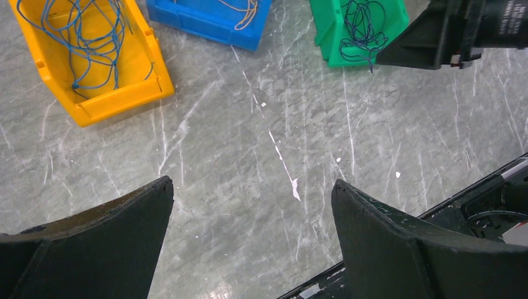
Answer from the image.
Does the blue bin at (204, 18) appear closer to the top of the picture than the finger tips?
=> yes
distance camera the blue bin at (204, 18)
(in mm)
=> approx. 353mm
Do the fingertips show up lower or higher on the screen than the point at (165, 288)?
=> higher
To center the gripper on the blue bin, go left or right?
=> left
